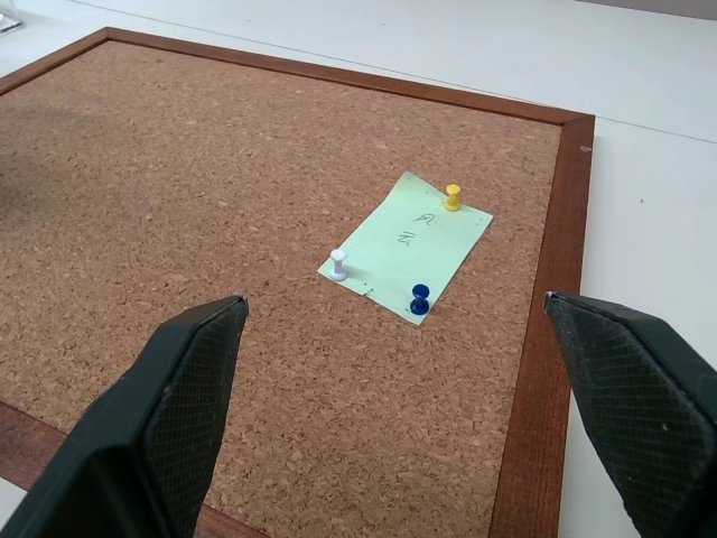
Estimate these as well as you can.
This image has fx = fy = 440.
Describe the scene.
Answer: A cork board with a brown wooden frame lies on a white surface. A pale green note with dark handwriting is on it, with a yellow, a white and a blue push pin. Two dark gripper fingers reach in from the lower left and lower right.
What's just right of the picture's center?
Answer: It's a pale green paper note with handwriting and push pins on it.
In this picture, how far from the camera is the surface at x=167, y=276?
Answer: 0.189 m or so.
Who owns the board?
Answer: I can't tell from the photo who owns the board.
